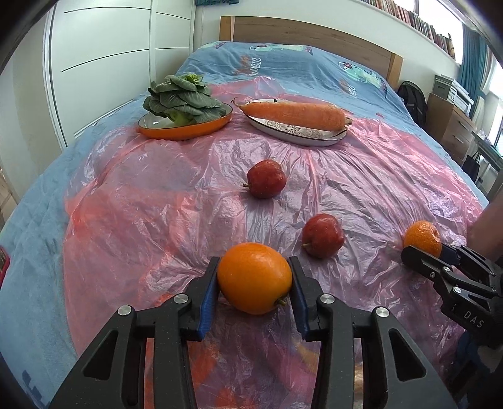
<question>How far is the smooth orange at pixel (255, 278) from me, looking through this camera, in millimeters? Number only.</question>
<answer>89</answer>
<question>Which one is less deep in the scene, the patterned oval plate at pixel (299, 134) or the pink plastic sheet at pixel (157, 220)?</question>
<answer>pink plastic sheet</answer>
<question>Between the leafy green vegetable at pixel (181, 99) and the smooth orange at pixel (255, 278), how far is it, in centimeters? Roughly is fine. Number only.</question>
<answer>28</answer>
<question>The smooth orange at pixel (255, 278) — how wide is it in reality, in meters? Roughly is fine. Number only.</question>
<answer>0.04</answer>
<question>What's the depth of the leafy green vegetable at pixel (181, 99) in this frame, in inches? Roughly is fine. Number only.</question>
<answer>10</answer>
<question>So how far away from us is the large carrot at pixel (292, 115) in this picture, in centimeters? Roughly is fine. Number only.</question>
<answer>28</answer>
